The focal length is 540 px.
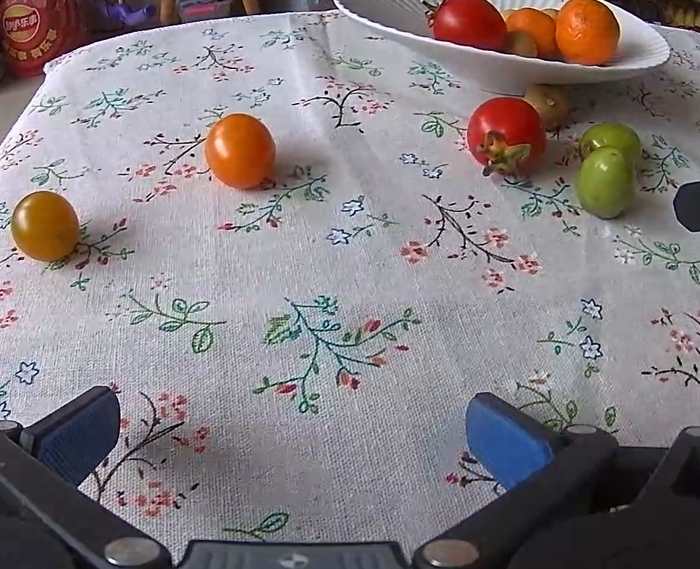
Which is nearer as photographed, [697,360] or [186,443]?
[186,443]

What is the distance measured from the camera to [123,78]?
0.297m

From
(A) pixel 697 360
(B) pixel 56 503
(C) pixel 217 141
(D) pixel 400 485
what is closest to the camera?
(B) pixel 56 503

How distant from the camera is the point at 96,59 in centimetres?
32.0

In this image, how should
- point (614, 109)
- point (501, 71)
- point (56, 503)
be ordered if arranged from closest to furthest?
point (56, 503) < point (501, 71) < point (614, 109)

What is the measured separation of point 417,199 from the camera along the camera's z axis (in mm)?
215

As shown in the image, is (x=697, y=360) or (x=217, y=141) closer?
(x=697, y=360)

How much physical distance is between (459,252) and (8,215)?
0.194m

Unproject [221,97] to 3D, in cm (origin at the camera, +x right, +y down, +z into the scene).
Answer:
(-6.8, -10.1, 27.5)

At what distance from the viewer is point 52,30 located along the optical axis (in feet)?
3.206

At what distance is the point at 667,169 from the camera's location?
0.770 ft

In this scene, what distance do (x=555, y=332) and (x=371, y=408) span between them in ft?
0.222

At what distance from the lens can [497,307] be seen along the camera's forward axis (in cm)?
17.6

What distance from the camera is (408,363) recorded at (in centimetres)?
16.1

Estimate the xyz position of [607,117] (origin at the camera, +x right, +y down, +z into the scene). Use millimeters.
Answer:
(145, -90, 266)

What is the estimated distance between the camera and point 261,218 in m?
0.205

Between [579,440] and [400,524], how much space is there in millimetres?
55

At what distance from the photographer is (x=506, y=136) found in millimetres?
211

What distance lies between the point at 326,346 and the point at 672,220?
16.7cm

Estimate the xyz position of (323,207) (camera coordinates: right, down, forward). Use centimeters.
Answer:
(-1.0, -3.0, 21.0)

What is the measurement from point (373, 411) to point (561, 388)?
0.192 ft

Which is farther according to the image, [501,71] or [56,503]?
[501,71]

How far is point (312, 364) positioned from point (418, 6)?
10.57 inches
